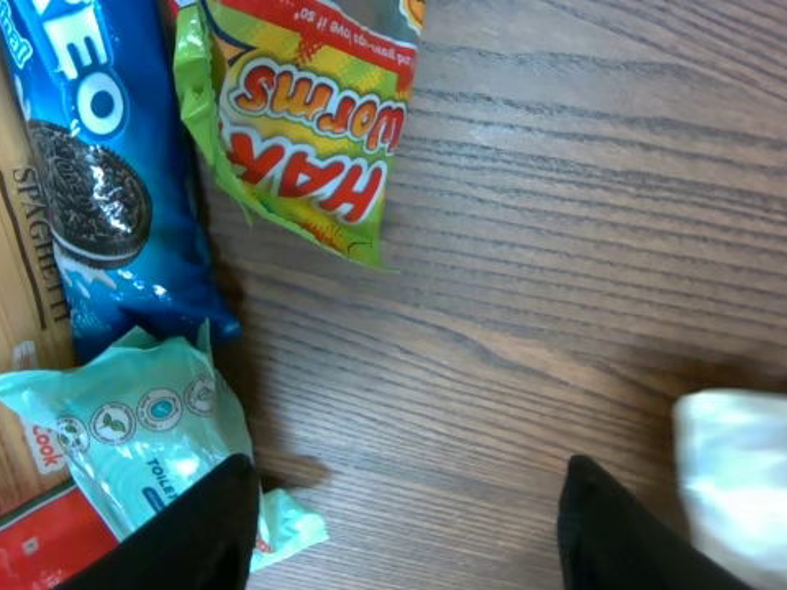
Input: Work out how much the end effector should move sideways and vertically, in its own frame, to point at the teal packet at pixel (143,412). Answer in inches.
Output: Go 3.3 inches left and 1.5 inches down.
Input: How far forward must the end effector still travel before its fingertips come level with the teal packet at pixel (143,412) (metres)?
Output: 0.069 metres ahead.
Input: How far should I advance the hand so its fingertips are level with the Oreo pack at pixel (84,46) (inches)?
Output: Estimated 3.8 inches.
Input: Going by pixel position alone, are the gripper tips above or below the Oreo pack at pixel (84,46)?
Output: In the camera image, the gripper tips are below the Oreo pack at pixel (84,46).
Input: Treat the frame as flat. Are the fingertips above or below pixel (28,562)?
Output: The fingertips appear above pixel (28,562) in the frame.
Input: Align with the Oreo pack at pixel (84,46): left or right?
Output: Should be left.
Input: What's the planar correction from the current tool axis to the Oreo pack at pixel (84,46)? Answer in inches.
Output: Shift 3.6 inches left and 2.8 inches up.
